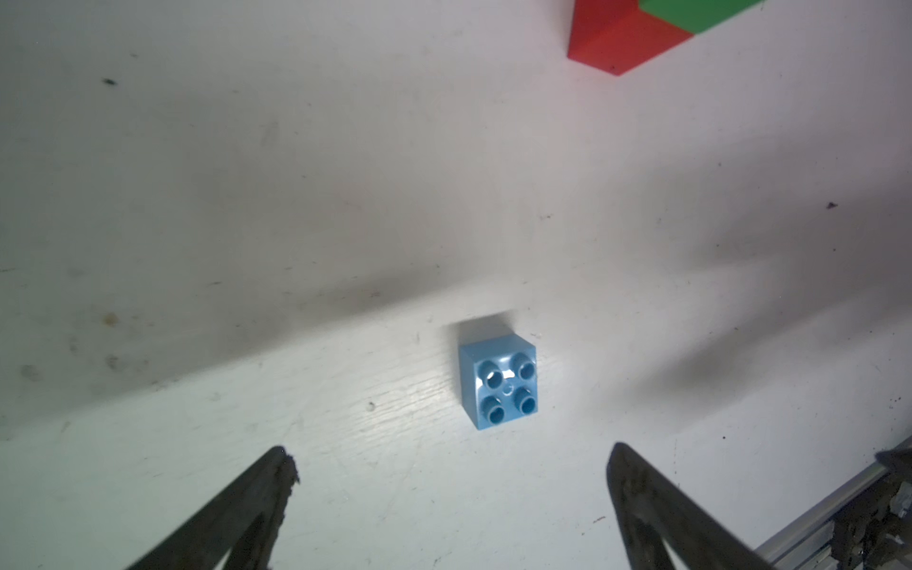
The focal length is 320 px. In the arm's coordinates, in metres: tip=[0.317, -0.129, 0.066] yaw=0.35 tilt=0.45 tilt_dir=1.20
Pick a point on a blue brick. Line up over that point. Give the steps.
Blue brick: at (499, 380)
Going straight down, the gripper lands at: (413, 377)
Gap right in the image: about 0.034 m
Gap up in the image: about 0.003 m
Image right, in the arm's axes = (cos(yaw), sin(yaw)) = (cos(0.35), sin(0.35)) = (0.939, 0.343)
Image up, in the arm's axes = (-sin(yaw), cos(yaw)) = (-0.343, 0.939)
Move = gap right * image right + gap up * image up = 0.034 * (0.939, 0.343) + 0.003 * (-0.343, 0.939) = (0.031, 0.014) m
Goal = tip + move = (0.317, -0.129) + (0.031, 0.014) = (0.348, -0.115) m
Length of the move = sqrt(0.031^2 + 0.014^2) = 0.034 m
Already lined up (within 0.02 m)? 0.034 >= 0.02, so no
